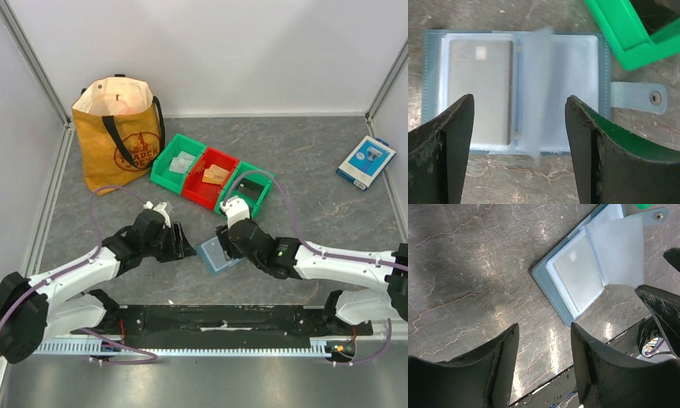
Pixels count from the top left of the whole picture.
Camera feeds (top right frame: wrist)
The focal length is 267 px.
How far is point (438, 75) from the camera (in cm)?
22.3
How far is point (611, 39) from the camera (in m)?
0.198
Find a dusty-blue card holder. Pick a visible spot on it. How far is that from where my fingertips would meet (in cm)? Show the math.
Where the fingertips would meet: pixel (518, 102), depth ~ 14.9 cm
Dusty-blue card holder: pixel (578, 73), depth ~ 22.6 cm
Forward = object depth - fingertip depth = 22.6 - 14.9 = 7.7 cm
Right of the fingertips ~ 4.9 cm
Down from the fingertips ~ -1.5 cm
Straight-line distance = sqrt(forward**2 + right**2 + down**2) = sqrt(7.7**2 + 4.9**2 + (-1.5)**2) = 9.2 cm
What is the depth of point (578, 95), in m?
0.226
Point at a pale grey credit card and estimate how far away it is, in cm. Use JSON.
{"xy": [481, 88], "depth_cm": 21.9}
